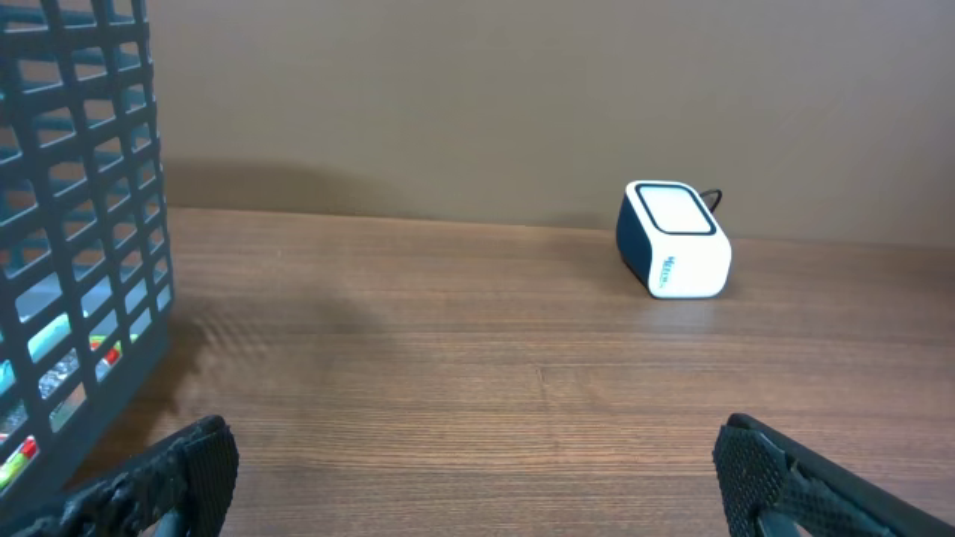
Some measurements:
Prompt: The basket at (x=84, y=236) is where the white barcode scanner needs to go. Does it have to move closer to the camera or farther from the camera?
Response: closer

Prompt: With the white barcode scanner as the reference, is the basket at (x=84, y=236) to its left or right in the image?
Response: left

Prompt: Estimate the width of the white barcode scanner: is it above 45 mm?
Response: yes

